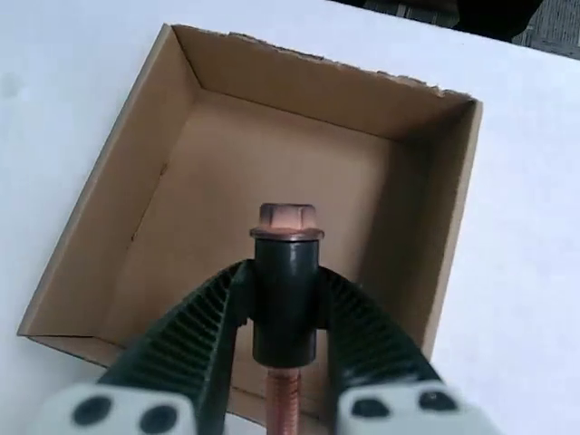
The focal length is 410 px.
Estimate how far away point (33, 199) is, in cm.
22.5
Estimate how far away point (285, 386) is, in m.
0.130
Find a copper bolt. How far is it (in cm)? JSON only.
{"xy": [283, 381], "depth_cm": 13.0}
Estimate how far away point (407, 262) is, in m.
0.204
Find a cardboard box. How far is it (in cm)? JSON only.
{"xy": [234, 122], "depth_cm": 23.2}
